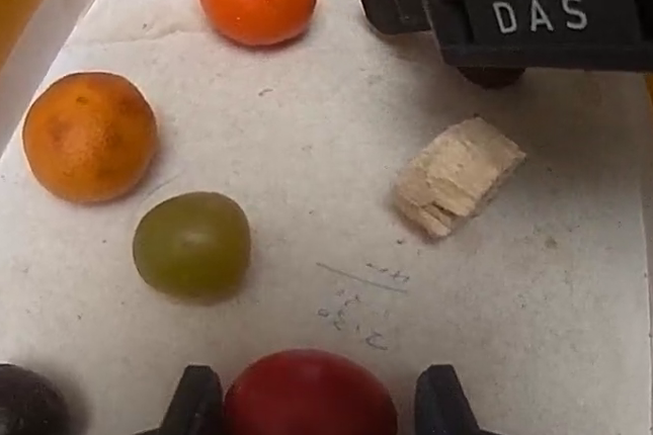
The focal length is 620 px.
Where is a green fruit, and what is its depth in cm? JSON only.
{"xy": [192, 244], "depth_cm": 12.7}
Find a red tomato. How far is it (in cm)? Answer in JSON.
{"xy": [311, 422], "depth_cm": 10.2}
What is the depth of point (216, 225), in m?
0.129
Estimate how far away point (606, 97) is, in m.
0.186
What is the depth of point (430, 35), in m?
0.192
